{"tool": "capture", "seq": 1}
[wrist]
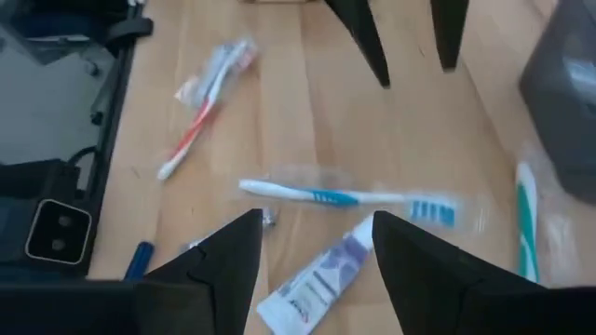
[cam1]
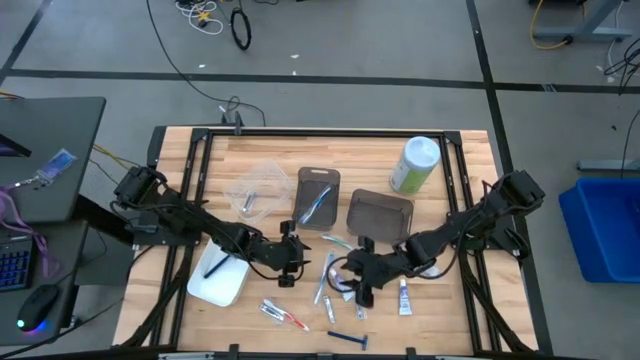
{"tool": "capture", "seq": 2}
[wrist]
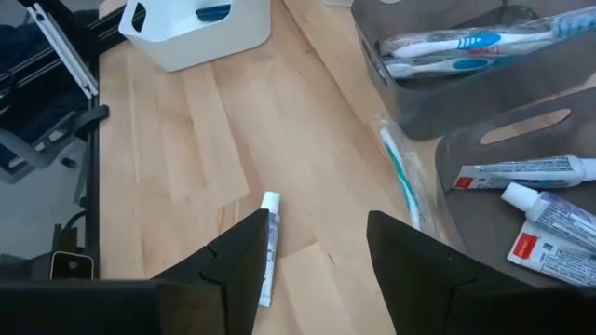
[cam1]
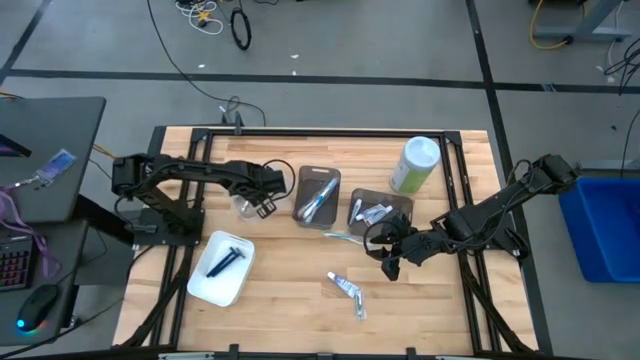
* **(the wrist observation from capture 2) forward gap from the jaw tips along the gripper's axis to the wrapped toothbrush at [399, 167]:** 16.7 cm.
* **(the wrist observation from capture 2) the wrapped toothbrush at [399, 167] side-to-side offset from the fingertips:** Right 8.5 cm.
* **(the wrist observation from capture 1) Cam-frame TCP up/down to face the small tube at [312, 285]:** Down.
